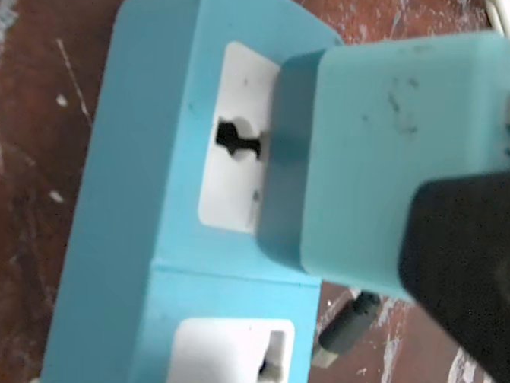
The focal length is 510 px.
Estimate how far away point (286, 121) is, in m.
0.105
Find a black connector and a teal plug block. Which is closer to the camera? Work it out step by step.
Black connector: pixel (359, 314), depth: about 13.2 cm
Teal plug block: pixel (156, 270), depth: about 8.8 cm
Comparison: 8.8 < 13.2
Closer: teal plug block
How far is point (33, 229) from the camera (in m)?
0.104
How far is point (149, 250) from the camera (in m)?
0.089
